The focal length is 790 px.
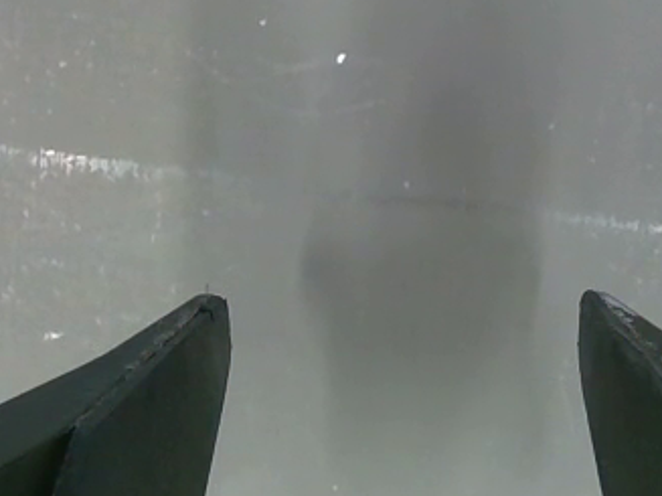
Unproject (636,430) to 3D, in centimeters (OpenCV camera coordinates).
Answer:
(4.3, 2.6, 10.9)

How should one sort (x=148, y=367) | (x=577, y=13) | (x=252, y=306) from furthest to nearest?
1. (x=252, y=306)
2. (x=577, y=13)
3. (x=148, y=367)

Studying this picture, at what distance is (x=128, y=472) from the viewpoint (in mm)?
102

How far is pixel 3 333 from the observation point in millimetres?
191

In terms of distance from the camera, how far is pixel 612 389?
0.123 m

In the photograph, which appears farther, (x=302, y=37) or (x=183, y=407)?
(x=302, y=37)

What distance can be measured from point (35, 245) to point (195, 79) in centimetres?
5.3

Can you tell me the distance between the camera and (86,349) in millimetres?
189

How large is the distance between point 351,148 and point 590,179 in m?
0.052

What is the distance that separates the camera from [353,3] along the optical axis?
0.165 m

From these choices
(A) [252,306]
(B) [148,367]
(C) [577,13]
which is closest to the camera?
(B) [148,367]

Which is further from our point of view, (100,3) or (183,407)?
(100,3)

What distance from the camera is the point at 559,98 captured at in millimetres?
163

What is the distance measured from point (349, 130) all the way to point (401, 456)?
7.6 cm

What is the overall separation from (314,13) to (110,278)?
0.075 meters

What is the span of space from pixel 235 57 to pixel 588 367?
9.6 centimetres

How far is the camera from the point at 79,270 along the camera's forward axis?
7.28 inches

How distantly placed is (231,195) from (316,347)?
39 mm

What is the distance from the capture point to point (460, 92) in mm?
166

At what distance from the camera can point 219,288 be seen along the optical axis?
0.182m

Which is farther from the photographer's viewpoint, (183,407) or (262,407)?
(262,407)

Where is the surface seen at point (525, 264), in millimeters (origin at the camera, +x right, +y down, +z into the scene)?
(43, 4, 172)

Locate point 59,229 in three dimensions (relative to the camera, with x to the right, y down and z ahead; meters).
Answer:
(-0.061, -0.004, 0.183)
